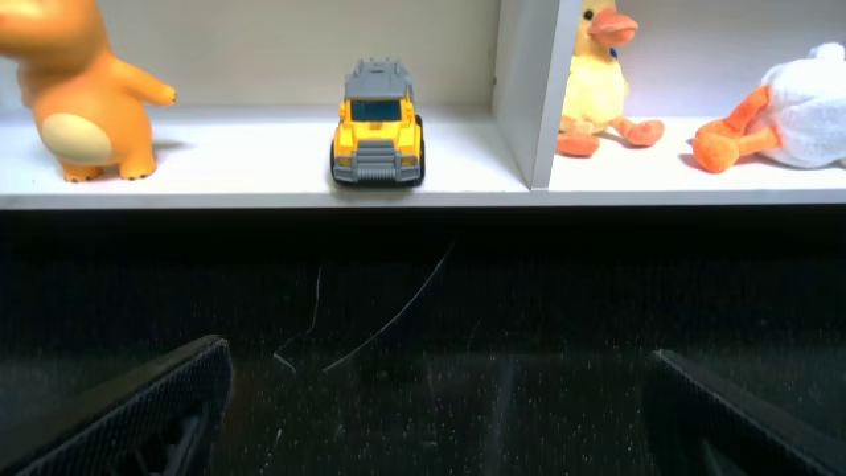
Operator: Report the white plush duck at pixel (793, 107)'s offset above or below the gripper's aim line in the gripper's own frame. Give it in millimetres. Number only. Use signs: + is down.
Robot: -24
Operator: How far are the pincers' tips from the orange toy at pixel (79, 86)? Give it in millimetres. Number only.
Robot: 302
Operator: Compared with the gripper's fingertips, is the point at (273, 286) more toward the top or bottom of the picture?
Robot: Top.
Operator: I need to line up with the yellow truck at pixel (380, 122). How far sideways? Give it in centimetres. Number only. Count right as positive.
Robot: -3.6
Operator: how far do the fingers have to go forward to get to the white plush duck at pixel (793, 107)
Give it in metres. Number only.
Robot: 0.253
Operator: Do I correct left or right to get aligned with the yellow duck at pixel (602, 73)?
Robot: right
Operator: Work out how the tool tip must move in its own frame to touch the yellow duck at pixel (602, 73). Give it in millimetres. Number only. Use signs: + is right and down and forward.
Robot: (130, -41, 299)
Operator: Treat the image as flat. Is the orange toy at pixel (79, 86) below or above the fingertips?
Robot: Above.
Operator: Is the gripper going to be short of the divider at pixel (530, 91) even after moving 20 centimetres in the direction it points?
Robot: Yes.
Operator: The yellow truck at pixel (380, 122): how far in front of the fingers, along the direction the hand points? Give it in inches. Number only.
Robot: 8.4
